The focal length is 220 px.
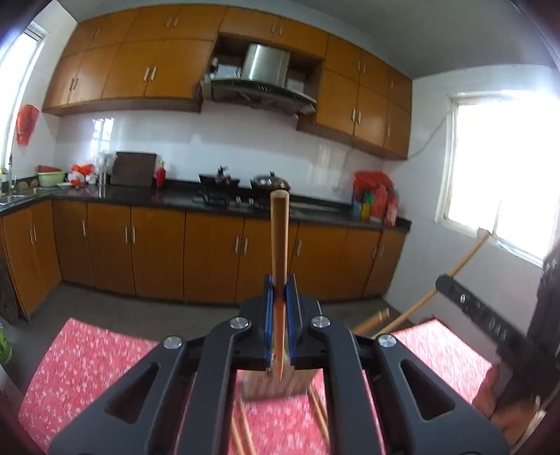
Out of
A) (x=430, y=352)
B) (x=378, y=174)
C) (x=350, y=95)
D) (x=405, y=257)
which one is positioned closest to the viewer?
(x=430, y=352)

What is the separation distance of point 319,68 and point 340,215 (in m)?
1.375

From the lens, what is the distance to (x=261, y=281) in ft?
5.094

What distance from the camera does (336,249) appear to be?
1.658 meters

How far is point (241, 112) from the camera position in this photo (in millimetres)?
1704

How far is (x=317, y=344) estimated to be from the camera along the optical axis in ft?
0.232

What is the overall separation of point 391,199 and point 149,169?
7.333 ft

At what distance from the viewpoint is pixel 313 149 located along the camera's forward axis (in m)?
1.985

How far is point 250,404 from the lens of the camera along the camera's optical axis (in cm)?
30.4

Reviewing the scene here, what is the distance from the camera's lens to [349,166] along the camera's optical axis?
2.147 meters

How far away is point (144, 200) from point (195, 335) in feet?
3.072

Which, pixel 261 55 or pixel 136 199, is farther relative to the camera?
pixel 261 55

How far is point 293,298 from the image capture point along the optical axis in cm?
9.6

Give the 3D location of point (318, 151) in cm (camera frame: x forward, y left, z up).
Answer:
(200.2, -38.3, 76.1)

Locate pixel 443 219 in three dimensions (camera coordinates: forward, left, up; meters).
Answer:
(1.547, -1.501, 0.080)

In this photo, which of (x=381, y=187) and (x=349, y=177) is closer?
(x=381, y=187)

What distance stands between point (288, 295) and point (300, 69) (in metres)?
2.241

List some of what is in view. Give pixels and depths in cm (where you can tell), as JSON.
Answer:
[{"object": "red flowered cloth", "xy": [87, 356]}, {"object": "wooden chopstick", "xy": [280, 245], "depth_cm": 9.5}, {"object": "bright window", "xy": [504, 174]}, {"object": "perforated utensil holder", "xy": [276, 385], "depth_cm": 30.4}]
